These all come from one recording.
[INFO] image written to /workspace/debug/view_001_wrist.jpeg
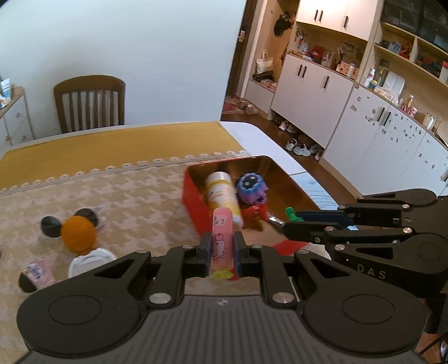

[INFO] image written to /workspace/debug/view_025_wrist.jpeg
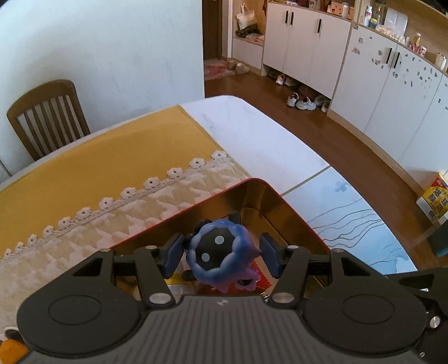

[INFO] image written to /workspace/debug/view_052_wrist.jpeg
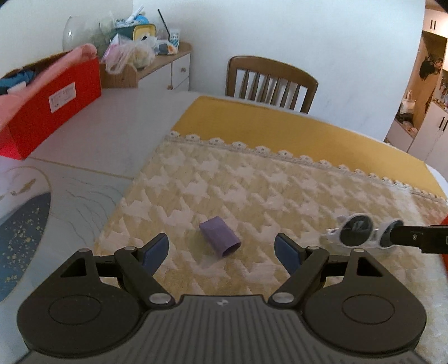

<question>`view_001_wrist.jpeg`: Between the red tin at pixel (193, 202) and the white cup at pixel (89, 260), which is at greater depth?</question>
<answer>Of the red tin at pixel (193, 202) and the white cup at pixel (89, 260), the one farther from the camera is the red tin.</answer>
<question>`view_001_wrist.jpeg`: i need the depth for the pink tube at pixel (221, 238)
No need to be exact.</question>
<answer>The camera is separated from the pink tube at pixel (221, 238) by 6 inches.</answer>
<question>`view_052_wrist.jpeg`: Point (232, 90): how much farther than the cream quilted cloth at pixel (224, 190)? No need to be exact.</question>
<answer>Compared with the cream quilted cloth at pixel (224, 190), point (232, 90) is farther from the lens by 31 inches.</answer>
